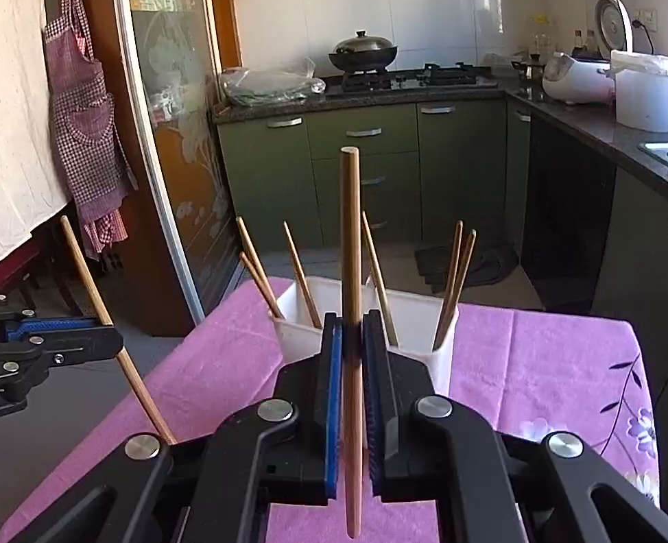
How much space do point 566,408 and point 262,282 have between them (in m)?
0.336

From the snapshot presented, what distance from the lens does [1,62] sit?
82.7 centimetres

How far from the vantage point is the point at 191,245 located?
1.557 meters

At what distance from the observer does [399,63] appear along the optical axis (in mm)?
2032

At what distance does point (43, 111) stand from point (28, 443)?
3.936 feet

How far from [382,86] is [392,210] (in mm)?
569

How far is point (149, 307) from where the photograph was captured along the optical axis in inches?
64.25

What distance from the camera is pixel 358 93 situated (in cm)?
169.9

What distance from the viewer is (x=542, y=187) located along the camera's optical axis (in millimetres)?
1373

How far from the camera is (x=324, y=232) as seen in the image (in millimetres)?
2018

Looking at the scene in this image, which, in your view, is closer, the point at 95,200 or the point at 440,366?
the point at 440,366

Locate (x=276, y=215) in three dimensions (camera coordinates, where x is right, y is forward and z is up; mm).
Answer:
(-275, 1979, 262)

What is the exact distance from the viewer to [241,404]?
18.22 inches

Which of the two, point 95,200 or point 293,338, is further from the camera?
point 95,200

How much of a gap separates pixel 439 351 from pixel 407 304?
2.55 inches

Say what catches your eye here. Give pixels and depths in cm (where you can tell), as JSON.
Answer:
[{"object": "glass sliding door", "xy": [164, 62]}, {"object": "white slotted utensil holder", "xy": [442, 354], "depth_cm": 28.3}, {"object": "hanging apron", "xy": [85, 117], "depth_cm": 112.1}, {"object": "wok", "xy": [364, 52], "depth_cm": 168.2}]

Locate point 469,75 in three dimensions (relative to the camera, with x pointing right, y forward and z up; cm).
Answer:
(64.8, 178.4, 92.6)

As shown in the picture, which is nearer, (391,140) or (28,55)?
(28,55)
